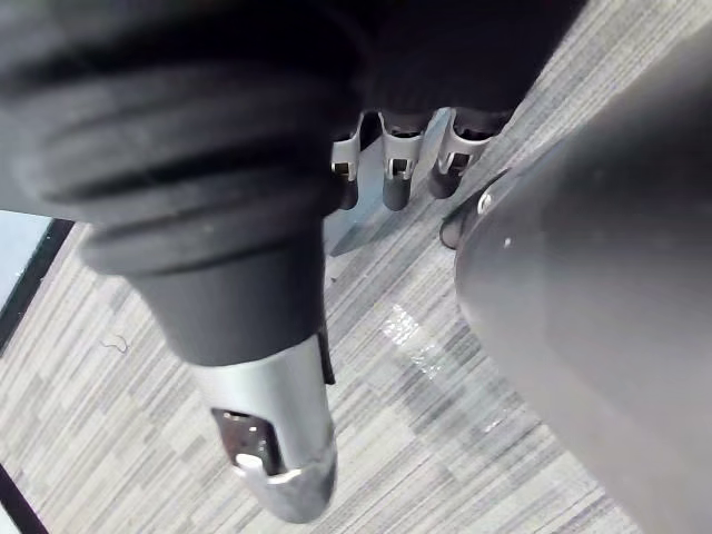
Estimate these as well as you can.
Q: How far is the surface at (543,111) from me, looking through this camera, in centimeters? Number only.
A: 51.8
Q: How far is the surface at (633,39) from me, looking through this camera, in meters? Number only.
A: 0.477
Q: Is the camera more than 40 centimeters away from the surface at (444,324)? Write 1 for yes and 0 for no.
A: 1
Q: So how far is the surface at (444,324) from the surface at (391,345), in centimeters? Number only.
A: 10.2
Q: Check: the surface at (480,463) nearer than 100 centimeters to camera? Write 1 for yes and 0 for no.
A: 1
